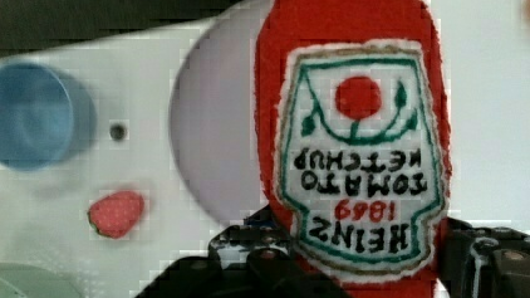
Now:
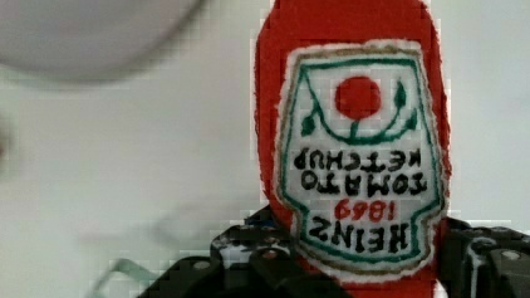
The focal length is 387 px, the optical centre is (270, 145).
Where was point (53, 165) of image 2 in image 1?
out of view
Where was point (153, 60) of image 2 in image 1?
out of view
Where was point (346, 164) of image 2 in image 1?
moved
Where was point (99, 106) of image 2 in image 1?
out of view
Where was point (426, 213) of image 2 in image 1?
moved
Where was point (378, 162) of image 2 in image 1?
moved
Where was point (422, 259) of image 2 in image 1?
moved
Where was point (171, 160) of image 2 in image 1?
out of view
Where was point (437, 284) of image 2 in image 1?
moved
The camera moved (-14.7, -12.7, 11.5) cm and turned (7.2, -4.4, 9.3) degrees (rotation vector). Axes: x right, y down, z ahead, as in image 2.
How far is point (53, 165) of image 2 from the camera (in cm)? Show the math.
In image 1: out of view, so can't triangulate
Depth by eye ≈ 28.4 cm
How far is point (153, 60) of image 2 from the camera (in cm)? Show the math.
In image 1: out of view, so can't triangulate
Depth by eye ≈ 28.9 cm
